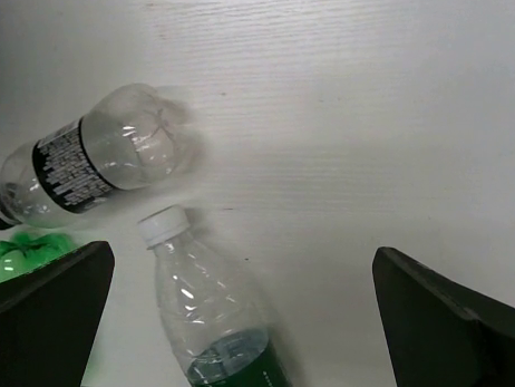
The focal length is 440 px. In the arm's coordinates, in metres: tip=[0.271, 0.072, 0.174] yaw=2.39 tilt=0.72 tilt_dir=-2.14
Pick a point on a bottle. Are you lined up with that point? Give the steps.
Bottle: pixel (216, 329)
Spot straight below the gripper: (287, 190)
Error right in the picture ≈ -0.052 m
Error up in the picture ≈ -0.107 m
Picture right, in the arm's axes = (cos(yaw), sin(yaw)) = (cos(2.39), sin(2.39)) = (-0.731, 0.683)
Picture up, in the arm's axes = (-sin(yaw), cos(yaw)) = (-0.683, -0.731)
Move = error right * picture right + error up * picture up = -0.052 * (-0.731, 0.683) + (-0.107) * (-0.683, -0.731) = (0.111, 0.043) m
Goal = tip + move = (0.271, 0.072) + (0.111, 0.043) = (0.382, 0.115) m
Distance to move = sqrt(0.111^2 + 0.043^2) = 0.119 m
Lined up (within 0.02 m)? 0.119 >= 0.02, so no
